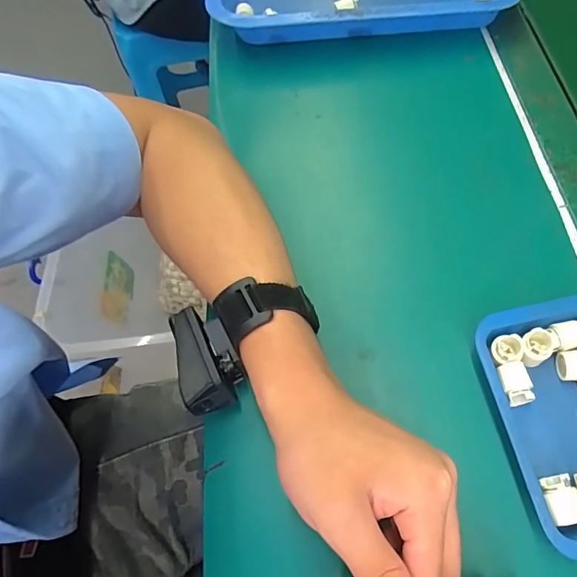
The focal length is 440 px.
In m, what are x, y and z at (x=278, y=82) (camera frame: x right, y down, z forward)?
(-0.004, -0.213, 0.477)

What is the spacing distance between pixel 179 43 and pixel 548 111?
0.79 meters

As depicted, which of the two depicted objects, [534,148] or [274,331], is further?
[534,148]

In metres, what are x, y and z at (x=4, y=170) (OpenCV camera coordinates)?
(-0.175, -0.074, 0.328)

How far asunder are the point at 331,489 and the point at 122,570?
1.026 feet

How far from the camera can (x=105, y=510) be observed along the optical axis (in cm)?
44.5

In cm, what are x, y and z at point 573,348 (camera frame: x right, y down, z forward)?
(20.1, 4.2, 27.5)

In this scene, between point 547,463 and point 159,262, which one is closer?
point 547,463

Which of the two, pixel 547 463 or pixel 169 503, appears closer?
pixel 547 463

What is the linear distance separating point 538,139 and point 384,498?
0.36m

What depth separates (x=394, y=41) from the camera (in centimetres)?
47.4

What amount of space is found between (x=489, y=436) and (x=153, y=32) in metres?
0.97

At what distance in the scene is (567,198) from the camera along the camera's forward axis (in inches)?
13.81

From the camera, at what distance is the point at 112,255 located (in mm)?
988

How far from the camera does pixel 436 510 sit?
0.20 metres

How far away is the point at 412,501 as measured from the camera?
0.20 meters

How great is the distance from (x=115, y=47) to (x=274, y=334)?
1.00m

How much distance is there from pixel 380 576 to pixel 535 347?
175 millimetres

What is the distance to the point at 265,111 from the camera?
1.543ft

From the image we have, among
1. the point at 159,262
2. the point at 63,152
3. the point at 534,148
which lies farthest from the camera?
the point at 159,262

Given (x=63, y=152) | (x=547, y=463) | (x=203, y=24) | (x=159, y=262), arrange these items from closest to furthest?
(x=547, y=463) < (x=63, y=152) < (x=203, y=24) < (x=159, y=262)

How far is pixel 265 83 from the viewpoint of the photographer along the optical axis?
479 millimetres

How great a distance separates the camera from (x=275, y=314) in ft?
0.89
